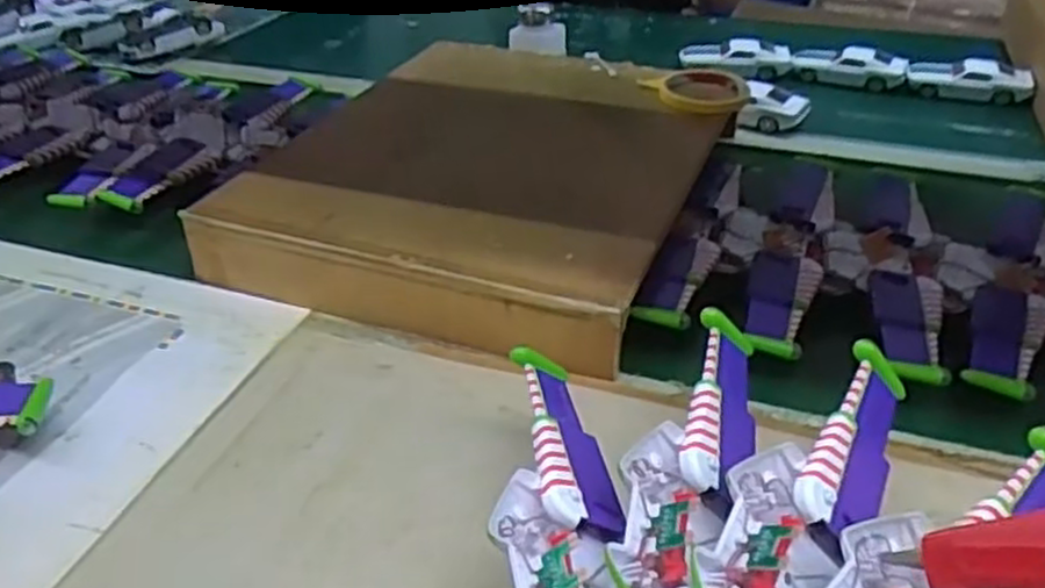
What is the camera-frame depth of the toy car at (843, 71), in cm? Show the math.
Edges: (792, 56), (906, 74)
Real size parallel to the image plane ≈ 13.9 cm
Apparent size = √((906 - 792)² + (74 - 56)²) = 115 px
Focal length ≈ 880 px
Depth = focal length · real size / apparent size = 880 · 13.9 / 115 = 106.4 cm
